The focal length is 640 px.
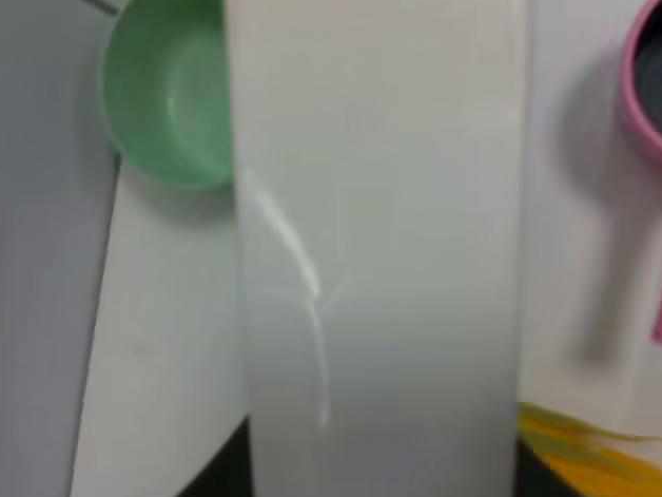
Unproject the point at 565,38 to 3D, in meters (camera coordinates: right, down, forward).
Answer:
(0.107, -0.096, 0.295)

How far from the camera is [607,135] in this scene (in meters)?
0.29

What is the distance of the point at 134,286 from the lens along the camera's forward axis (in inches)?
15.93

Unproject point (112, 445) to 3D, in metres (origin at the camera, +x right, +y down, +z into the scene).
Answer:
(-0.135, 0.122, 0.400)

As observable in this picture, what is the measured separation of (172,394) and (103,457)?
62mm

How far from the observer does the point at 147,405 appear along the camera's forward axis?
1.293 ft

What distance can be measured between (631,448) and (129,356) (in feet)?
0.94

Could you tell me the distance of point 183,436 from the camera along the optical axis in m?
0.39

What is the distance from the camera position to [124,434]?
398 millimetres

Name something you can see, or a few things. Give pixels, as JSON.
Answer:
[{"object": "carton", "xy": [378, 262]}]

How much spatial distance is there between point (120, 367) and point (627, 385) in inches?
11.36

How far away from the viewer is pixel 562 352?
11.20 inches

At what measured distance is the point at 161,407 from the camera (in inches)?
15.40

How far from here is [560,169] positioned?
0.958ft
